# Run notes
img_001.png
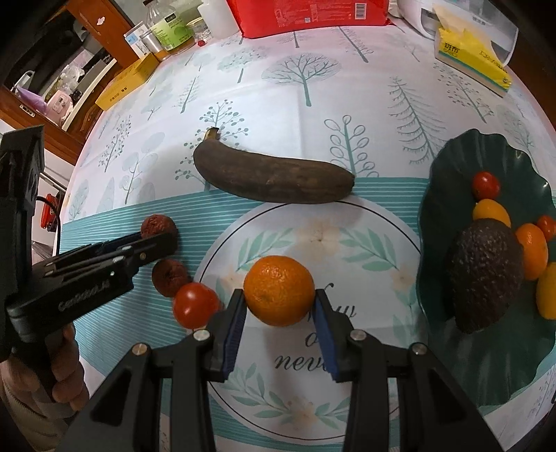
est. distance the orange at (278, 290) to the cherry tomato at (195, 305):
67 mm.
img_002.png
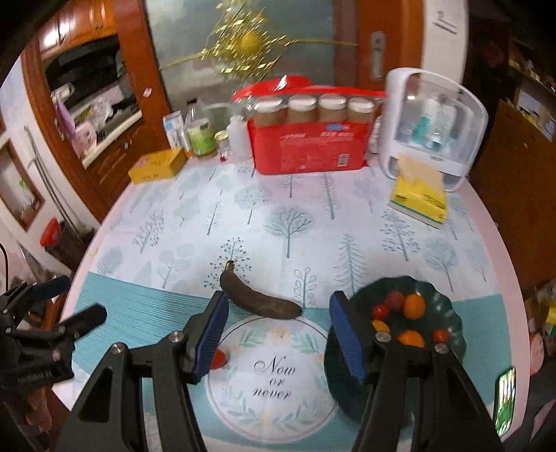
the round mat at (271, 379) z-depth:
247 mm.
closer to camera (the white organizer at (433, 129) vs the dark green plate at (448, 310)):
The dark green plate.
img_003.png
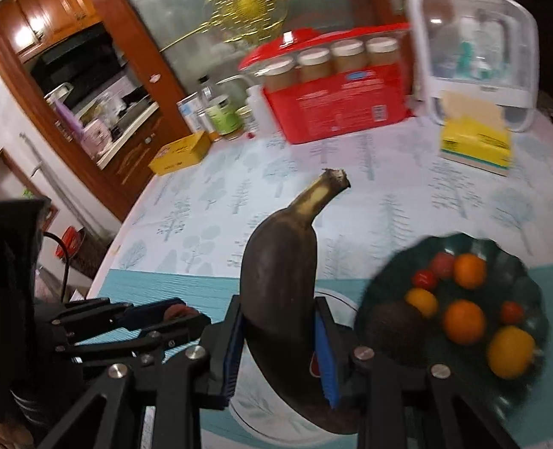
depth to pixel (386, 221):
348 mm.
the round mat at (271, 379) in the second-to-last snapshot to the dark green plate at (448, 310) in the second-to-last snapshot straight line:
297 mm.
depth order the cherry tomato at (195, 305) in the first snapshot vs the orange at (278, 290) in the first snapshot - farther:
The cherry tomato.
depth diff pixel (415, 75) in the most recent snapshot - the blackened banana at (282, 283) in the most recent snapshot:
394 mm.
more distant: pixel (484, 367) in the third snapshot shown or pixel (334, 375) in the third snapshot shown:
Pixel (484, 367) in the third snapshot shown.
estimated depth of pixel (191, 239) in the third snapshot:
476 mm.
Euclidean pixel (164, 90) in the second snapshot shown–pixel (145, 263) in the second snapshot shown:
544 mm.
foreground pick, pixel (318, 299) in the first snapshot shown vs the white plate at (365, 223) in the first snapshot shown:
Pixel (318, 299) in the first snapshot shown.
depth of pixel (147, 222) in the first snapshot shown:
160 mm.
